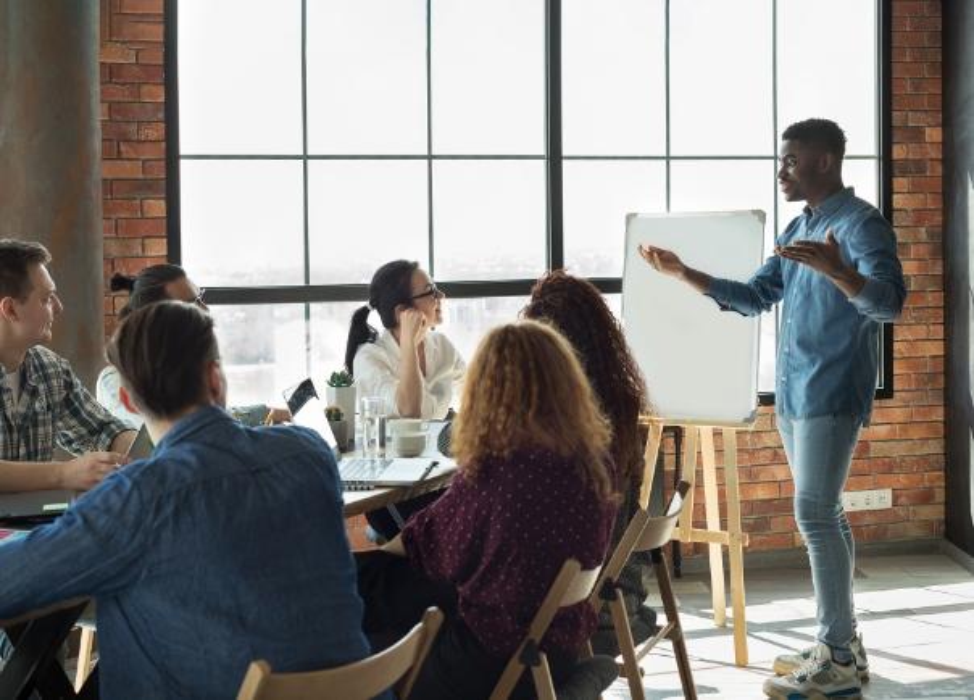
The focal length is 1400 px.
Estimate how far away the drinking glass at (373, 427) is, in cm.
354.5
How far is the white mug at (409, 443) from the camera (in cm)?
348.6
